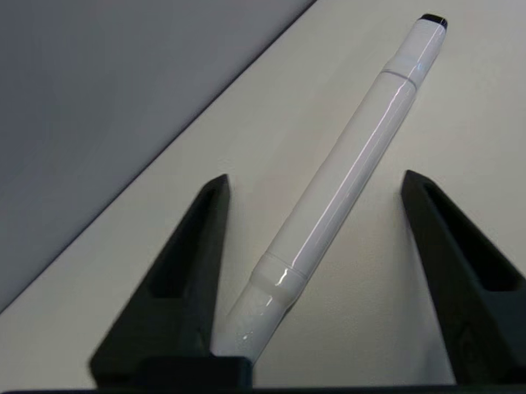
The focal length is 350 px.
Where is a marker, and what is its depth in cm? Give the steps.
Position in the image: (353, 164)
Opposite edges: (313, 176), (355, 201)
Size in the image = √((355 − 313)² + (201 − 176)²) = 49 px
Real size ≈ 1.7 cm
Distance = focal length × real size ÷ size in the image = 350 × 1.7 ÷ 49 = 12.1 cm
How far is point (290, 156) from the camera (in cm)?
14.1
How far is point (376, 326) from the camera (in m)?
0.12
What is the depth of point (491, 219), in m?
0.13
